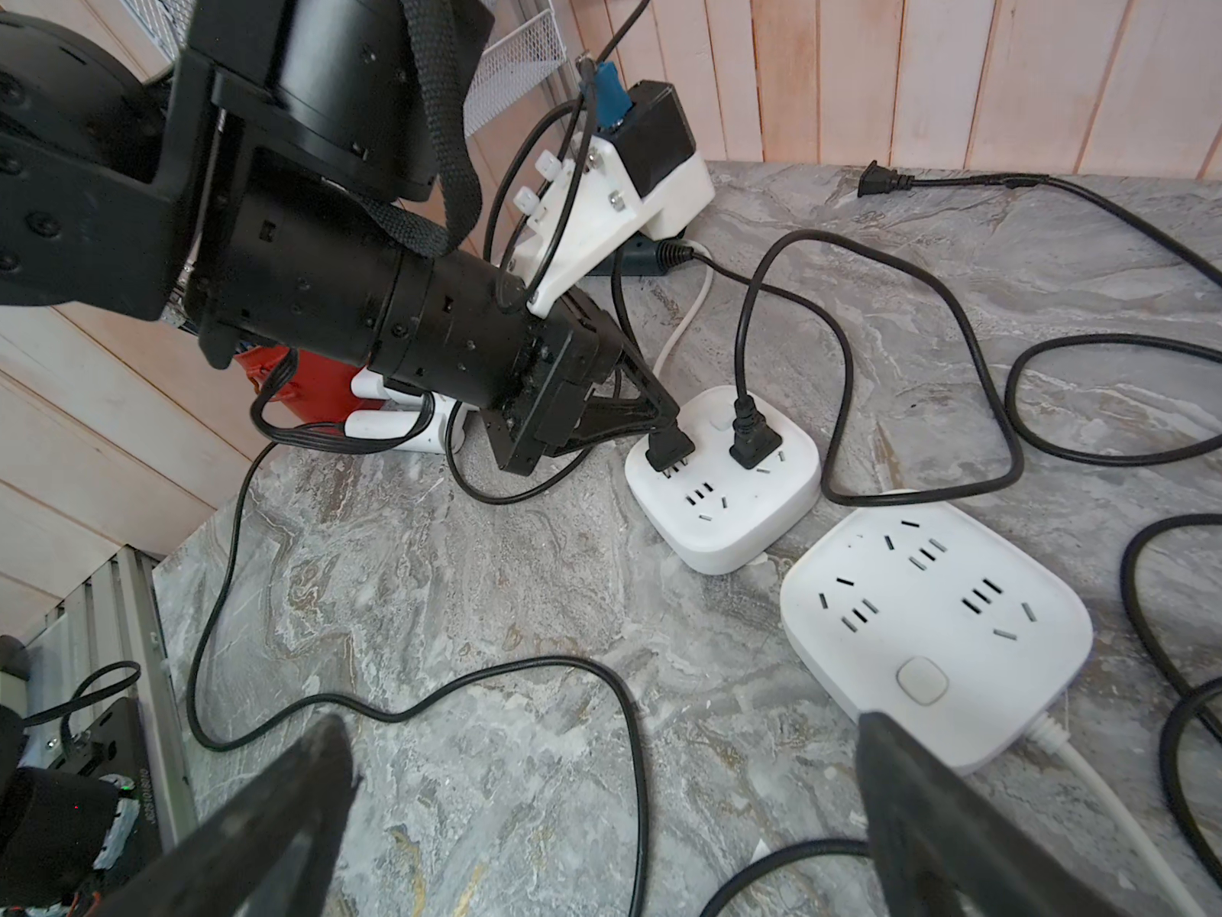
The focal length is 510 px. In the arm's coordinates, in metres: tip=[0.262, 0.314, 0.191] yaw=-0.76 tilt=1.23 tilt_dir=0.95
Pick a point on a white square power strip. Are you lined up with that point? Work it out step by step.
White square power strip: at (935, 628)
Spot straight below the gripper: (755, 862)
Gap right in the image: about 0.092 m
Gap up in the image: about 0.070 m
Image right, in the arm's axes = (cos(yaw), sin(yaw)) = (cos(-0.76), sin(-0.76)) = (0.725, -0.689)
Image up, in the arm's axes = (-sin(yaw), cos(yaw)) = (0.689, 0.725)
Move = gap right * image right + gap up * image up = 0.092 * (0.725, -0.689) + 0.070 * (0.689, 0.725) = (0.115, -0.013) m
Goal = tip + move = (0.262, 0.314) + (0.115, -0.013) = (0.377, 0.301) m
Length of the move = sqrt(0.115^2 + (-0.013)^2) = 0.116 m
Lined up (within 0.02 m)? 0.116 >= 0.02, so no
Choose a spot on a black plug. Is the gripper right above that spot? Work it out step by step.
Black plug: at (756, 441)
Spot straight below the gripper: (755, 862)
Gap right in the image: about 0.039 m
Gap up in the image: about 0.175 m
Image right, in the arm's axes = (cos(yaw), sin(yaw)) = (cos(-0.76), sin(-0.76)) = (0.725, -0.689)
Image up, in the arm's axes = (-sin(yaw), cos(yaw)) = (0.689, 0.725)
Move = gap right * image right + gap up * image up = 0.039 * (0.725, -0.689) + 0.175 * (0.689, 0.725) = (0.149, 0.100) m
Goal = tip + move = (0.262, 0.314) + (0.149, 0.100) = (0.411, 0.414) m
Length of the move = sqrt(0.149^2 + 0.100^2) = 0.179 m
Lined up (within 0.02 m)? 0.179 >= 0.02, so no
